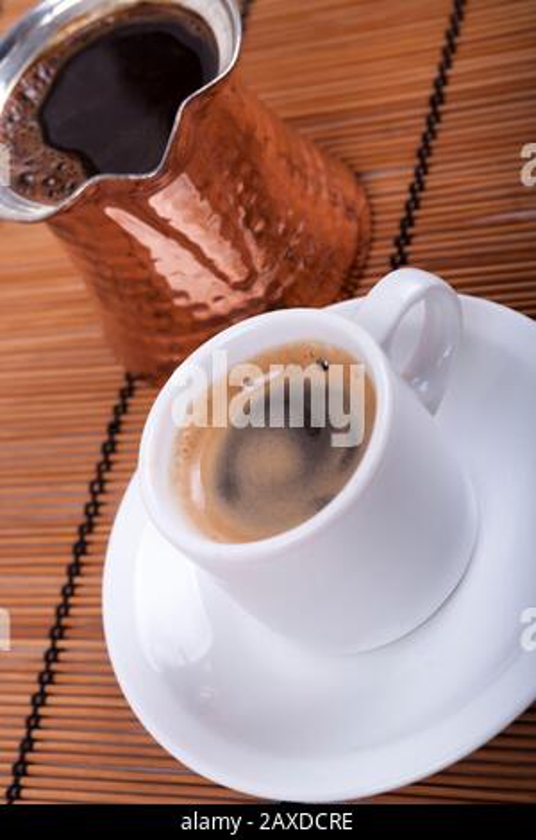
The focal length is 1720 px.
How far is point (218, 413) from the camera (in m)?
0.416
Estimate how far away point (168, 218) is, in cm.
44.8
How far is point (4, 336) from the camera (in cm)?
53.9
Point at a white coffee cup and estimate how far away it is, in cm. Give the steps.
Pixel: (372, 512)
Endpoints: (308, 644), (393, 272)
Size in the image = √((393 - 308)² + (644 - 272)²) = 382 px
Actual size ≈ 8.6 cm
Distance from the camera = focal length · actual size / size in the image = 1720 · 8.6 / 382 = 38.7 cm
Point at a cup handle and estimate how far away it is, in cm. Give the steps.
Pixel: (433, 327)
Endpoints: (395, 272), (440, 403)
Size in the image = √((440 - 395)² + (403 - 272)²) = 139 px
Actual size ≈ 3.3 cm
Distance from the camera = focal length · actual size / size in the image = 1720 · 3.3 / 139 = 40.8 cm
